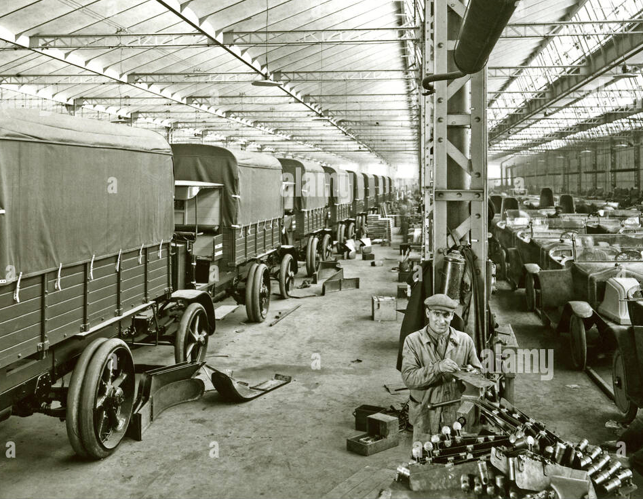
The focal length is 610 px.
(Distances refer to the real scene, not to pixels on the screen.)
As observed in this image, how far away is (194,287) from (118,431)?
321 cm

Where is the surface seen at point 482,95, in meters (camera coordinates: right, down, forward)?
(1.83, -1.74, 6.89)

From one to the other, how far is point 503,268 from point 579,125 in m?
30.9

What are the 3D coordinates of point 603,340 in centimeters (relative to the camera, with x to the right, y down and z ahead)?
(429, 137, 947)

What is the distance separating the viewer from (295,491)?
5.59 m

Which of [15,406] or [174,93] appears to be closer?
[15,406]

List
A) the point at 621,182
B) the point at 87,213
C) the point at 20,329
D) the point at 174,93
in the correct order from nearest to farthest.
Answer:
the point at 20,329, the point at 87,213, the point at 174,93, the point at 621,182

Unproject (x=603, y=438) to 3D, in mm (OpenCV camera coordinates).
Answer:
(3071, 2048, 6812)

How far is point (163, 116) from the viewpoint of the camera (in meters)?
39.1

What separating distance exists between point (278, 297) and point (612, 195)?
3434 centimetres

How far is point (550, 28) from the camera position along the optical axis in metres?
25.3

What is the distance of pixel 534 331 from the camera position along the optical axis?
39.9 ft

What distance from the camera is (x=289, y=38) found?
22812 millimetres

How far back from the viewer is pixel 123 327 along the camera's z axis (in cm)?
712

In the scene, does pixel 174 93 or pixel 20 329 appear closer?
pixel 20 329

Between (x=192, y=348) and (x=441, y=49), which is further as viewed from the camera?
(x=192, y=348)

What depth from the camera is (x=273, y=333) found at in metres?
11.7

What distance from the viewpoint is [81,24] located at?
18928mm

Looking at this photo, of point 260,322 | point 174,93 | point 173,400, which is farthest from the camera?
point 174,93

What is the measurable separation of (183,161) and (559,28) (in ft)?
67.6

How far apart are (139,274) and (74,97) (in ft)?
82.9

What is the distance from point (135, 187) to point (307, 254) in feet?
37.6

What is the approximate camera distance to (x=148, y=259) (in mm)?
7746
